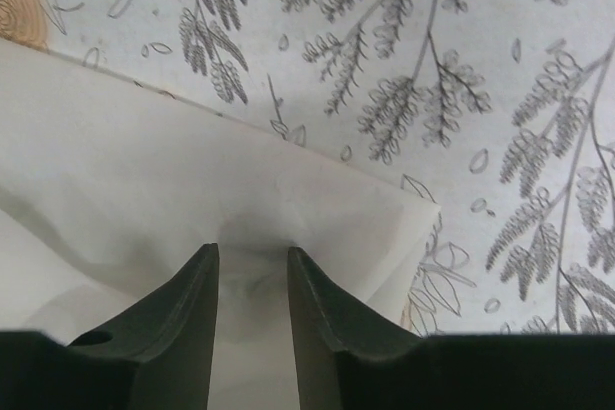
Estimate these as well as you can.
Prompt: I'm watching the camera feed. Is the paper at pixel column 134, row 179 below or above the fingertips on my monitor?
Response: Above.

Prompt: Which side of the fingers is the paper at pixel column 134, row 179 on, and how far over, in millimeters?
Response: Left 48 millimeters.

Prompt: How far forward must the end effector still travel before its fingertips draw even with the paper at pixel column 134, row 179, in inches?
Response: 1.3 inches.

